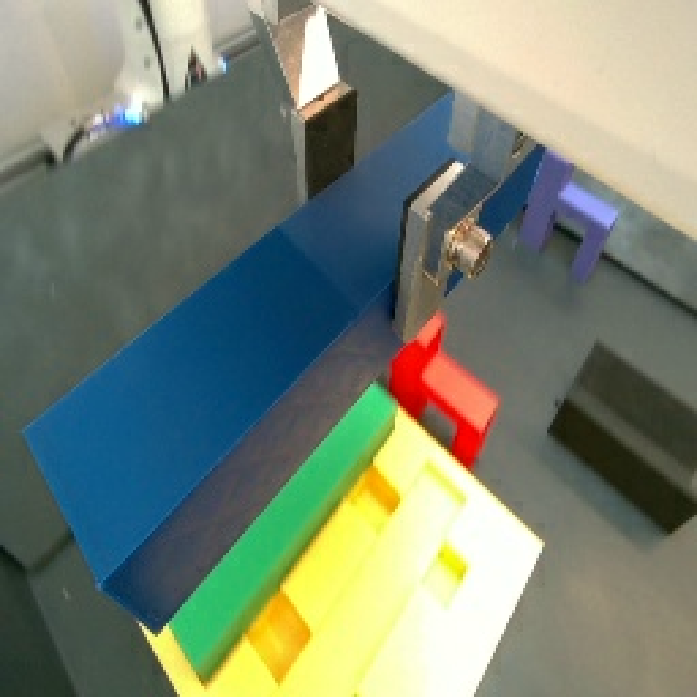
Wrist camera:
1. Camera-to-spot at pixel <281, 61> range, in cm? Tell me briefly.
Roughly 11.6cm.
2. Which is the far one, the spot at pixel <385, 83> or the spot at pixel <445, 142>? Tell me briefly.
The more distant is the spot at pixel <385, 83>.
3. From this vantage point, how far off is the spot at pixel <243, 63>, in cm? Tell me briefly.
It's about 46.1cm away.
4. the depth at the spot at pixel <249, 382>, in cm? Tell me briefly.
10.5cm or so.
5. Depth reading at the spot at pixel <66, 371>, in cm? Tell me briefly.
36.9cm, roughly.
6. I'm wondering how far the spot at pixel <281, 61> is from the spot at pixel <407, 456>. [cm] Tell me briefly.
About 27.8cm, straight-line.
